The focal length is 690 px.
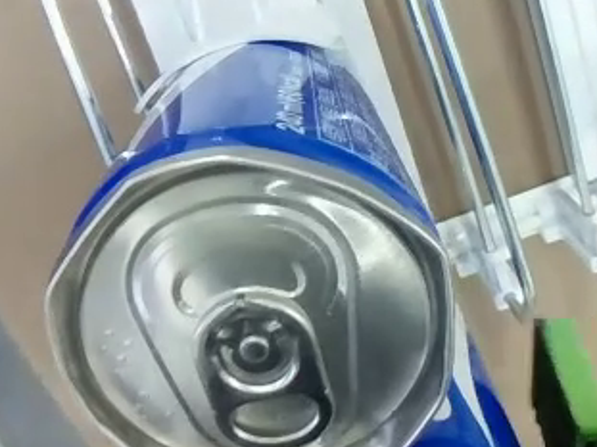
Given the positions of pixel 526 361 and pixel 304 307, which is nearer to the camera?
pixel 304 307

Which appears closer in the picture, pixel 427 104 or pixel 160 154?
pixel 160 154

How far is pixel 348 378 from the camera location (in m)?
0.088

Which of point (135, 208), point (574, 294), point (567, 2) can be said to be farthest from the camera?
point (574, 294)

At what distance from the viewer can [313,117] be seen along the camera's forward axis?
0.291ft

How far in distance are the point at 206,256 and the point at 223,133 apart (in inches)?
0.57

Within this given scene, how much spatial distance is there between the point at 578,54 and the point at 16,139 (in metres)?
0.187

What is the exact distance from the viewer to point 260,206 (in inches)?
3.10

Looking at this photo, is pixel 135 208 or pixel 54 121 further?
pixel 54 121

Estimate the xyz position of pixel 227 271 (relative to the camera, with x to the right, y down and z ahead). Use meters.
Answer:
(-0.008, 0.006, 0.082)

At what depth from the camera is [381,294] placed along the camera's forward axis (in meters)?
0.084

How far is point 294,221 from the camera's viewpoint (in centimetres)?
8.0

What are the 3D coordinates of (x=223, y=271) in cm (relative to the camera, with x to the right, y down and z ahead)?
(-0.9, 0.6, 8.2)

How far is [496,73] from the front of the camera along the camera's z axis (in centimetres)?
21.3

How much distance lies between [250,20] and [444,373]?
141 millimetres

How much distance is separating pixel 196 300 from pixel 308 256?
0.014 m

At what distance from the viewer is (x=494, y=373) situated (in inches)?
10.45

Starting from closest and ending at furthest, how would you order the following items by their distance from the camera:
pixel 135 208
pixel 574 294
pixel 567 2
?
pixel 135 208 < pixel 567 2 < pixel 574 294

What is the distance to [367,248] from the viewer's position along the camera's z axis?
82mm

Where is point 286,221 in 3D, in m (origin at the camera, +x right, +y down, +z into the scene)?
(-0.001, 0.000, 0.080)

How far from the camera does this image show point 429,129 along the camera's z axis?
8.63 inches
